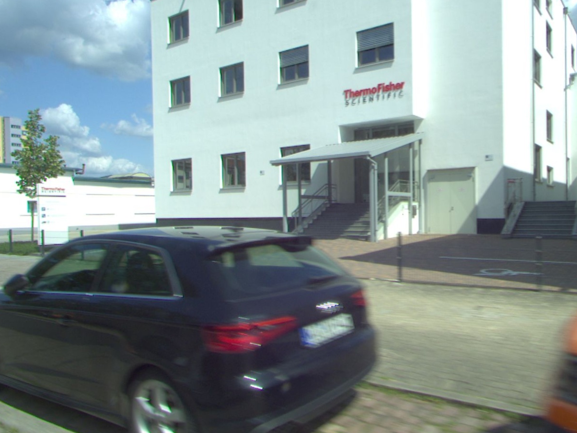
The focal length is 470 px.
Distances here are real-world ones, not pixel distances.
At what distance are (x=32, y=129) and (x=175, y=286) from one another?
2126 cm

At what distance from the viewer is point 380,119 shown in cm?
1960

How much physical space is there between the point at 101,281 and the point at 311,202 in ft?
53.4

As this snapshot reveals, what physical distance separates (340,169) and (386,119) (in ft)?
10.2

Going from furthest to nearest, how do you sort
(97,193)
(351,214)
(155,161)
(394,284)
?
(97,193) → (155,161) → (351,214) → (394,284)

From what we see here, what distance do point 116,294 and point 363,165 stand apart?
19.9 metres

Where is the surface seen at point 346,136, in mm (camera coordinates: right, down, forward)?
(2672, -3522, 21424)

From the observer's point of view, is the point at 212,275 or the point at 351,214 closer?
the point at 212,275

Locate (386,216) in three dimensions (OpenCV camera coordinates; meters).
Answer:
(3.60, -0.01, 16.82)

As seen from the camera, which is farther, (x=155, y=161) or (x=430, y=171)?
(x=155, y=161)

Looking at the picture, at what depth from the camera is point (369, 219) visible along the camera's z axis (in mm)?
16283

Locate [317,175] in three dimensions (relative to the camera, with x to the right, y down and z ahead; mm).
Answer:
(1364, -1830, 21909)

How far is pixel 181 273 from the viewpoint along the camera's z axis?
3025 millimetres

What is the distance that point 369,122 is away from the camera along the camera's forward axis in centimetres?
2003

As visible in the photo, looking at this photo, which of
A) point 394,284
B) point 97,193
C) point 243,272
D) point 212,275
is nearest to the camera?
point 212,275

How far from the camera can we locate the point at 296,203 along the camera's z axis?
74.7 ft

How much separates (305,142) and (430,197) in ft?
21.5

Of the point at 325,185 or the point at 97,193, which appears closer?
the point at 325,185

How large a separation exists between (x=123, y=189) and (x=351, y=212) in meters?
25.4

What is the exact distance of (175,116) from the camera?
94.1 ft

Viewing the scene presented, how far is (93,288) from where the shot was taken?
3.52 m

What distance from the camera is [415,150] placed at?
64.2ft

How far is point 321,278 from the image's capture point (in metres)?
3.19
